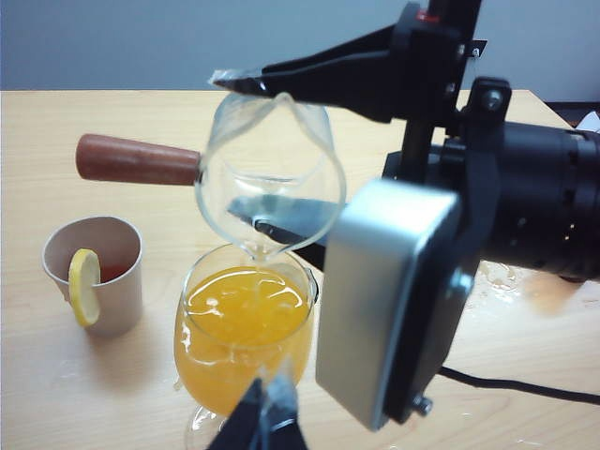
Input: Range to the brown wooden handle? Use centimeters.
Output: 16.5
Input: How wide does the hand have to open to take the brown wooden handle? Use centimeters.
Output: 1.6
